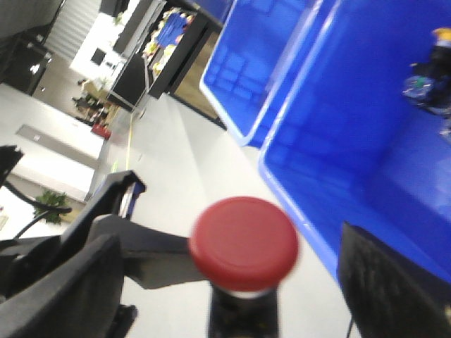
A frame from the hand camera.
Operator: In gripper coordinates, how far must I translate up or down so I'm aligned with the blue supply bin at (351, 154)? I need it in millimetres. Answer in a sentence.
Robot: The up/down offset of the blue supply bin at (351, 154) from the tool axis, in the gripper's own frame, is 81 millimetres down.
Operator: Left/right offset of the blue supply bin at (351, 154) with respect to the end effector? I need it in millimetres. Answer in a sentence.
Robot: Measured left/right from the fingertips, the blue supply bin at (351, 154) sits 161 millimetres to the right.
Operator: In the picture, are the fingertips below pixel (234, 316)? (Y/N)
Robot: N.
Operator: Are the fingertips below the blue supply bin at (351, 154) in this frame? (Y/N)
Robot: Y.
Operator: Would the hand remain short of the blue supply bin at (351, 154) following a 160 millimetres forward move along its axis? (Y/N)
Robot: Y
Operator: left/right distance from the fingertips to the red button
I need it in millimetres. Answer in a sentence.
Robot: For the fingers to line up with the red button, the hand should shift 4 millimetres to the right.
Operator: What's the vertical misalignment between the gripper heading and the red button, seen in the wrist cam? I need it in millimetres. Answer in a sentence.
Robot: In gripper coordinates, the vertical delta from the gripper's pointing axis to the red button is 4 millimetres up.
